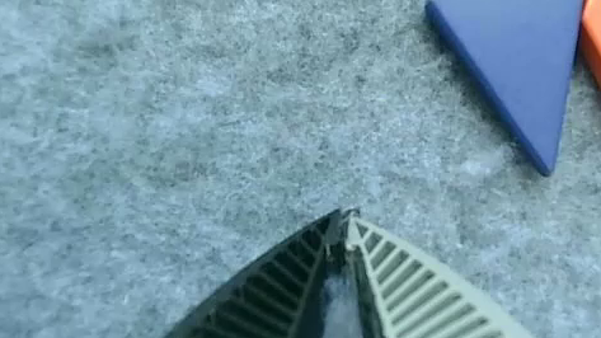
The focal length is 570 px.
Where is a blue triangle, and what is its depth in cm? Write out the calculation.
Pixel: (519, 47)
Opposite edges: (426, 4), (578, 30)
Apparent size = sqrt((578 - 426)**2 + (30 - 4)**2) = 154 px
Physical size ~ 3.4 cm
Distance from the camera = focal length * physical size / apparent size = 570 * 3.4 / 154 = 12.6 cm
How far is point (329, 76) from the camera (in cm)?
13.1
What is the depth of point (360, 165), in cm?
13.1
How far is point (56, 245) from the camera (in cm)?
12.7
